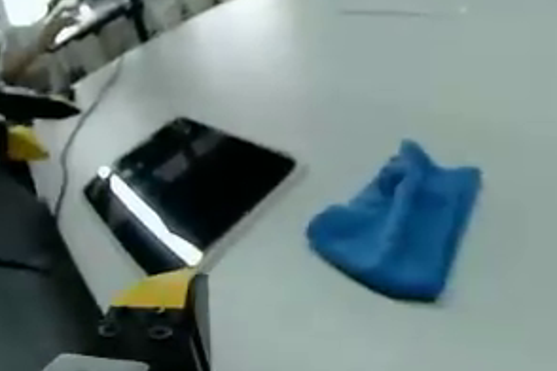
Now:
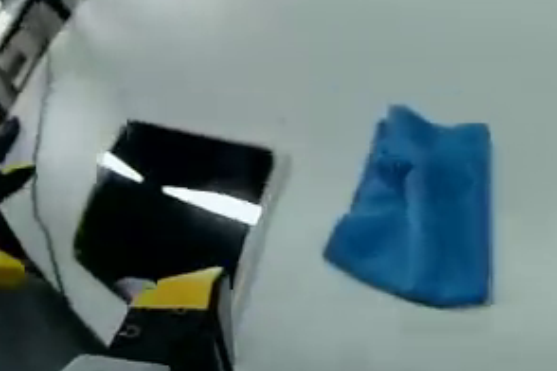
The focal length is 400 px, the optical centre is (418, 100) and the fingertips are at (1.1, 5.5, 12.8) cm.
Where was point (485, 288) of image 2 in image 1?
[437, 288]
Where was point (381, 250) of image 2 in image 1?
[353, 236]
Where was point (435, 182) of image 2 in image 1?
[419, 197]
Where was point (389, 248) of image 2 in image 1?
[361, 235]
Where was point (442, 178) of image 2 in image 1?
[425, 196]
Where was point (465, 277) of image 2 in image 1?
[418, 272]
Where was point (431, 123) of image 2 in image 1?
[433, 162]
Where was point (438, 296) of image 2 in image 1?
[390, 281]
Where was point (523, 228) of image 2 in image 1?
[489, 250]
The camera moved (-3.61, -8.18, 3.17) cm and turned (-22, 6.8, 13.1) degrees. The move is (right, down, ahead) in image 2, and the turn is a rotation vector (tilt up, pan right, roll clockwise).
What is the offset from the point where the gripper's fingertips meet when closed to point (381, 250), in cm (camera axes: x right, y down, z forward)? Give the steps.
Match in image 1: (353, 236)
Lens distortion: small
Corrected for the turn = (353, 236) rotated by (22, -6.8, -13.1) degrees = (323, 96)
Shift in y = 96 − 250 = -154 px
Pixels from centre = 96 − 100 = -4 px
Depth = (focal length × move down − pixels from centre × move ahead) ÷ shift = (400 × (-8.18) − (-4) × 3.17) ÷ (-154) = (-3272 − (-12.68)) ÷ (-154) = -3259.32 ÷ (-154) = 21.2 cm
Right of the camera ≈ -2.1 cm
Down from the camera ≈ 8.4 cm
From the fingertips = (right, down, depth) − fingertips = (-2.1, 8.4, 21.2) − (1.1, 5.5, 12.8) = (-3.2, 2.9, 8.4) cm
Between the fingers? no
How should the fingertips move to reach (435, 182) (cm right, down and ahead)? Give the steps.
Match in image 1: (419, 197)
Lens distortion: small
Corrected for the turn = (419, 197) rotated by (22, -6.8, -13.1) degrees = (376, 45)
Shift in y = 45 − 182 = -137 px
Pixels from centre = 45 − 100 = -55 px
Depth = (focal length × move down − pixels from centre × move ahead) ÷ shift = (400 × (-8.18) − (-55) × 3.17) ÷ (-137) = (-3272 − (-174.35)) ÷ (-137) = -3097.65 ÷ (-137) = 22.6 cm
Right of the camera = (x − centre x) × depth ÷ focal length = (435 − 418) × 22.6 ÷ 400 = 1.0 cm
Down from the camera = (y − centre y) × depth ÷ focal length = (182 − 100) × 22.6 ÷ 400 = 4.6 cm
From the fingertips = (right, down, depth) − fingertips = (1.0, 4.6, 22.6) − (1.1, 5.5, 12.8) = (-0.1, -0.9, 9.8) cm
Between the fingers? no
